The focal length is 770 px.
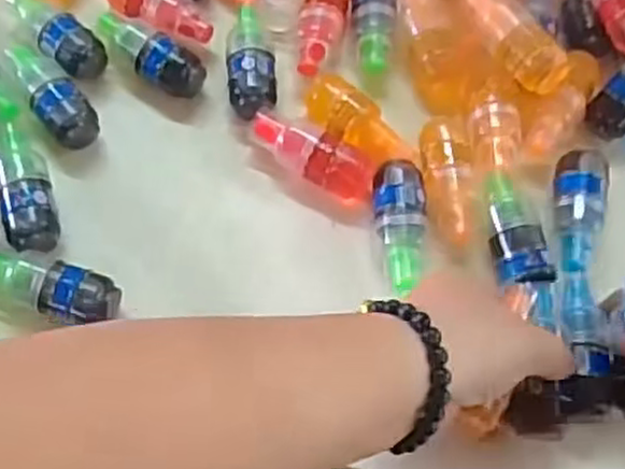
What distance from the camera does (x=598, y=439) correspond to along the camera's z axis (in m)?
0.404

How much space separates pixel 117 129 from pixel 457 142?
20.8cm

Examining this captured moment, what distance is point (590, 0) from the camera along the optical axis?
50.6cm

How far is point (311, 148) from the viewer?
447mm

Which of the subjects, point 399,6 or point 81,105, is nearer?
point 81,105

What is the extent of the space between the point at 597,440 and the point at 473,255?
116 mm

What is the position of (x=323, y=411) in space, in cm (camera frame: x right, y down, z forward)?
(0.4, 6.6, 28.7)

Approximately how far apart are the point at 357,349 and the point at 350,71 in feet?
0.861

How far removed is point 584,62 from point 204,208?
0.841 ft

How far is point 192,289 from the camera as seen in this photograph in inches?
16.76

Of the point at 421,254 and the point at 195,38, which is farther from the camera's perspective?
the point at 195,38

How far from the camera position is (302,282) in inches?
17.20

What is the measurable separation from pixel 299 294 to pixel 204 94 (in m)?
0.150

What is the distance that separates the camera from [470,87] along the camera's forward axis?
1.611ft

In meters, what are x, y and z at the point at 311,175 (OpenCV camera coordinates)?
(-0.001, -0.034, 0.452)

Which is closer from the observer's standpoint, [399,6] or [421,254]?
[421,254]

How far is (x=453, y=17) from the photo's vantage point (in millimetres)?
500

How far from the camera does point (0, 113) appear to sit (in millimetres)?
450

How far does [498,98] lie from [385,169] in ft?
0.281

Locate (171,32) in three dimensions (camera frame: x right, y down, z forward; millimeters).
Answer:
(-90, -128, 486)

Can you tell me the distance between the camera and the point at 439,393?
30.7 centimetres
